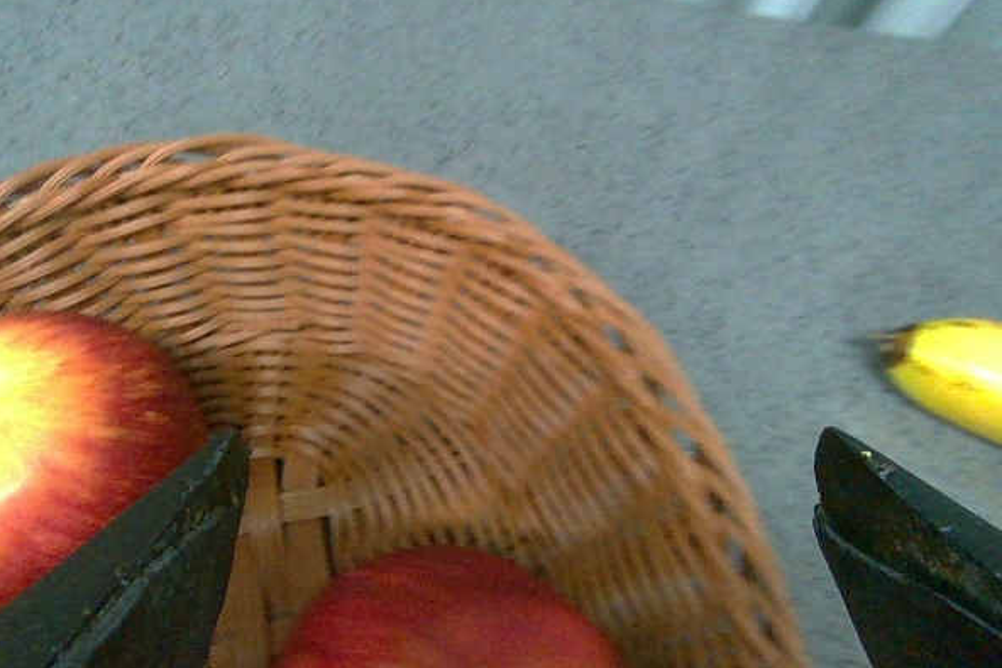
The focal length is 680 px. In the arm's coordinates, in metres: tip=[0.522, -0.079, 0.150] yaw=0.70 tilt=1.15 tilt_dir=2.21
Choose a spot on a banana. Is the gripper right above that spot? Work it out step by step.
Banana: at (943, 364)
Spot straight below the gripper: (430, 599)
Offset right in the picture ≈ 0.170 m
Offset up in the picture ≈ 0.075 m
Picture right, in the arm's axes = (cos(yaw), sin(yaw)) = (cos(0.70), sin(0.70)) = (0.765, 0.644)
Picture up, in the arm's axes = (-sin(yaw), cos(yaw)) = (-0.644, 0.765)
Move = offset right × picture right + offset up × picture up = 0.170 × (0.765, 0.644) + 0.075 × (-0.644, 0.765) = (0.082, 0.167) m
Goal = tip + move = (0.522, -0.079) + (0.082, 0.167) = (0.604, 0.088) m
Length of the move = √(0.082² + 0.167²) = 0.186 m
Lined up (within 0.02 m)? 0.186 ≥ 0.02, so no
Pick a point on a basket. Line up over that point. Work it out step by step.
Basket: at (432, 381)
Spot straight below the gripper: (430, 599)
Offset right in the picture ≈ -0.004 m
Offset up in the picture ≈ 0.059 m
Picture right, in the arm's axes = (cos(yaw), sin(yaw)) = (cos(0.70), sin(0.70)) = (0.765, 0.644)
Picture up, in the arm's axes = (-sin(yaw), cos(yaw)) = (-0.644, 0.765)
Move = offset right × picture right + offset up × picture up = -0.004 × (0.765, 0.644) + 0.059 × (-0.644, 0.765) = (-0.041, 0.043) m
Goal = tip + move = (0.522, -0.079) + (-0.041, 0.043) = (0.481, -0.036) m
Length of the move = √((-0.041)² + 0.043²) = 0.059 m
Lined up before moving (within 0.02 m)? 0.059 ≥ 0.02, so no
